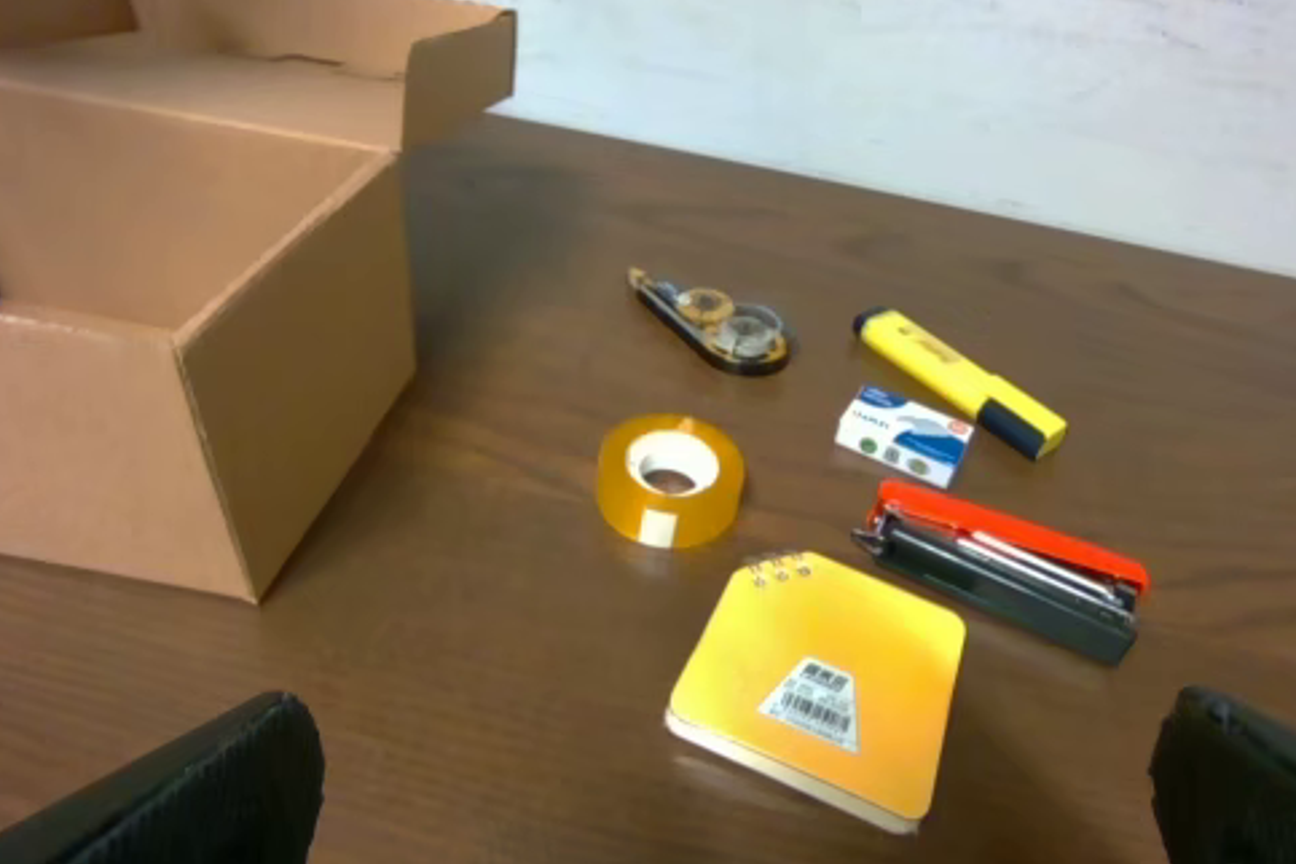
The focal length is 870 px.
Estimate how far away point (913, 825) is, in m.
0.243
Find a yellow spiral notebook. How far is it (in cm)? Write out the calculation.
Position in the image: (814, 696)
Edge pixels: (708, 626), (943, 732)
Apparent span = √((943 − 708)² + (732 − 626)²) = 258 px
Actual span ≈ 7.8 cm
Distance = focal length × actual span ÷ apparent span = 870 × 7.8 ÷ 258 = 26.3 cm
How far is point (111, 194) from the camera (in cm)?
34.2
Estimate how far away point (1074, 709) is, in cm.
28.9
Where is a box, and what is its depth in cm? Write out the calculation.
Position in the image: (902, 433)
Edge pixels: (848, 410), (961, 458)
Apparent span = √((961 − 848)² + (458 − 410)²) = 123 px
Actual span ≈ 5.1 cm
Distance = focal length × actual span ÷ apparent span = 870 × 5.1 ÷ 123 = 36.1 cm
